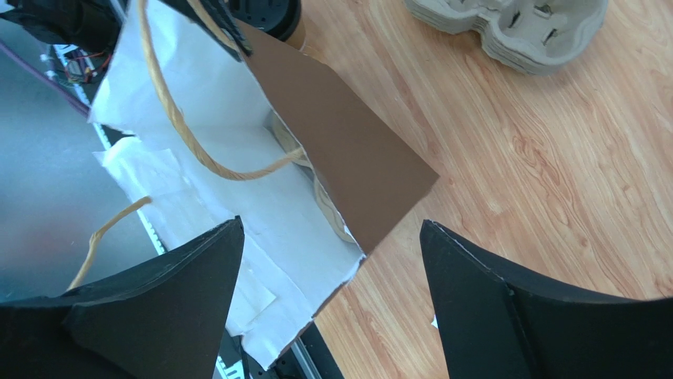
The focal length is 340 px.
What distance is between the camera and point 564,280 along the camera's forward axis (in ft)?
1.428

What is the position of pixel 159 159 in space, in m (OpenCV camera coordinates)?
(-0.143, -0.024, 0.279)

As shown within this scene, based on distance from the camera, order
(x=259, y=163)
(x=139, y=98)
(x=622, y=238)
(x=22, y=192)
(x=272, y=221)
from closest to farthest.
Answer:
(x=139, y=98) < (x=272, y=221) < (x=259, y=163) < (x=622, y=238) < (x=22, y=192)

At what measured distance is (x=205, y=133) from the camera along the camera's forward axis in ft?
1.135

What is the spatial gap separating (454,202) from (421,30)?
0.766ft

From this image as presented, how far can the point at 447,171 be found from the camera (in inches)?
17.83

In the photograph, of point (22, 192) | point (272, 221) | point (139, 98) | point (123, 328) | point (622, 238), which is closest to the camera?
point (123, 328)

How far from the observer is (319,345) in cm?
49.0

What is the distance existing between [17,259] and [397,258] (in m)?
0.618

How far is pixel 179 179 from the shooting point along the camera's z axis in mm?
282

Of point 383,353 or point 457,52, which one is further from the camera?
point 383,353

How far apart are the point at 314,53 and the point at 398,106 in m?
0.140

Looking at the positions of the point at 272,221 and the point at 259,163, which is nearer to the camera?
the point at 272,221

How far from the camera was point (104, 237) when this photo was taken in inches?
20.81

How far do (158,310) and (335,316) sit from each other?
0.434 m

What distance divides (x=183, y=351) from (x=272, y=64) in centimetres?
20.3

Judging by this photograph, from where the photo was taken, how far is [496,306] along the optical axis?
0.080 metres

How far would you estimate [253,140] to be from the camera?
40.4 centimetres

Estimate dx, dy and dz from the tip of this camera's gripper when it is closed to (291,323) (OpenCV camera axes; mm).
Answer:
(-32, 90, 119)

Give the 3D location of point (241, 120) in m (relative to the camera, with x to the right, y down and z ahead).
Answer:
(-0.105, -0.078, 0.391)

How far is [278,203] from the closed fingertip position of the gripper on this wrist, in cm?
21.1

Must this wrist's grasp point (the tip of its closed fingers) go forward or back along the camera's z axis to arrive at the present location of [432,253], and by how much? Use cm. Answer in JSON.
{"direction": "back", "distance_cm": 1.9}

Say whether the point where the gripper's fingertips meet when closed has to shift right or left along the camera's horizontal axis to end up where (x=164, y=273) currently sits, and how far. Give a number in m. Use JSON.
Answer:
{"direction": "left", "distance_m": 0.043}

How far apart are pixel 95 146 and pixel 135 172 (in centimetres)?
34.3

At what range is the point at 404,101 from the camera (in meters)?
0.459

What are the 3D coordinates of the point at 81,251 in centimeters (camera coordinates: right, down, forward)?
(-40.0, 10.0, 53.6)

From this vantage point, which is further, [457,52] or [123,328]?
[457,52]
